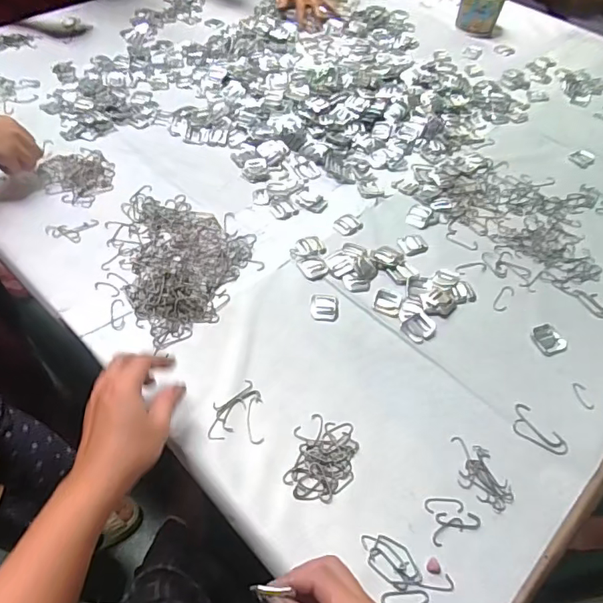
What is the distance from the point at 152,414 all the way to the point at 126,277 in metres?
0.239

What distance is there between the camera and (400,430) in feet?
1.601

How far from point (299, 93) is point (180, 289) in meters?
0.448

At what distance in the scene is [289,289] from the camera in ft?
1.953

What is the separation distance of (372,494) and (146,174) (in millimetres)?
534

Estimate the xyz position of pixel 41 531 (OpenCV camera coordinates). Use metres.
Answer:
(-0.176, 0.155, 0.324)

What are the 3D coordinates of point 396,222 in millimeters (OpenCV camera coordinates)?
(127, -105, 681)

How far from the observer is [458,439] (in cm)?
48.6

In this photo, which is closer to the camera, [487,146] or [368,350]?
[368,350]

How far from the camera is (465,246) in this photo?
0.661 m

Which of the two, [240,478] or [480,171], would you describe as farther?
[480,171]

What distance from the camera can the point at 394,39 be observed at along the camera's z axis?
1.030 metres

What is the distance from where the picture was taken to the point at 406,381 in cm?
52.3

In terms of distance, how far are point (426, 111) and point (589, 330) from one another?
450mm

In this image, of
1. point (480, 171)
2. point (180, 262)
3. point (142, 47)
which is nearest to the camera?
point (180, 262)

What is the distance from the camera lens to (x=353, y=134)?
791 millimetres

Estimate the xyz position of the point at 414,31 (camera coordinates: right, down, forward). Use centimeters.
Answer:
(23.5, -56.3, 107.0)

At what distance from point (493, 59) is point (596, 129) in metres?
0.260

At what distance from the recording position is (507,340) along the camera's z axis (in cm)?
57.1

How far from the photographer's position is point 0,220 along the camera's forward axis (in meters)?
0.651

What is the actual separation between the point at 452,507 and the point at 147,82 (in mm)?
829

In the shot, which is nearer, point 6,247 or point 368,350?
point 368,350

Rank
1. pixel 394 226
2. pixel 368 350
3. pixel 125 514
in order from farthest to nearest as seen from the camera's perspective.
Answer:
pixel 125 514, pixel 394 226, pixel 368 350
